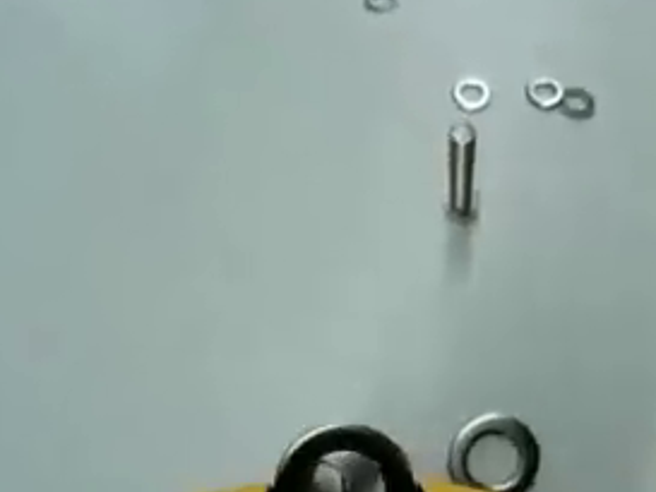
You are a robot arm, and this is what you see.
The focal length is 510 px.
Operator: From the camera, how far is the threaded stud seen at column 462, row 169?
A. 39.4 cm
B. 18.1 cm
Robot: B
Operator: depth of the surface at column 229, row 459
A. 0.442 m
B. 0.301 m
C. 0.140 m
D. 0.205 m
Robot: D
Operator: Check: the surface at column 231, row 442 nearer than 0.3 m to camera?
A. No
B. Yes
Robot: B
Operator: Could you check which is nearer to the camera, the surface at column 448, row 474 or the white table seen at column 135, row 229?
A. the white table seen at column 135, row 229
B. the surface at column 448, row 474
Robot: B
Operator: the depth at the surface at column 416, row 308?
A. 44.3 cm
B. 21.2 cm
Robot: B
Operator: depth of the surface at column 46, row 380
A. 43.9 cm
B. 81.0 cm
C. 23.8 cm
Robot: C
